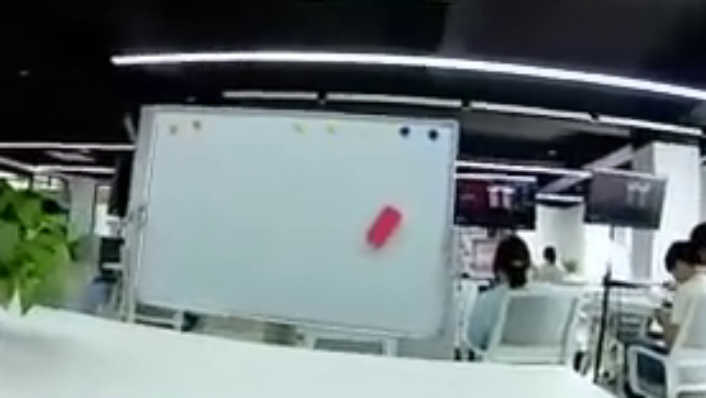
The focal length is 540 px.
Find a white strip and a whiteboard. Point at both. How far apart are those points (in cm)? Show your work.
White strip: pixel (151, 57), depth ~ 453.6 cm
Whiteboard: pixel (253, 202), depth ~ 151.3 cm
Difference across the image ~ 178.6 cm
Depth difference = 453.6 - 151.3 = 302.3 cm
Distance = sqrt(difference across the image**2 + depth difference**2) = sqrt(178.6**2 + 302.3**2) = 351.1 cm
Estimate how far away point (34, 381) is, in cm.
67.1
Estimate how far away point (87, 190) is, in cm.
488.1
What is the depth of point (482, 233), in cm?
346.8
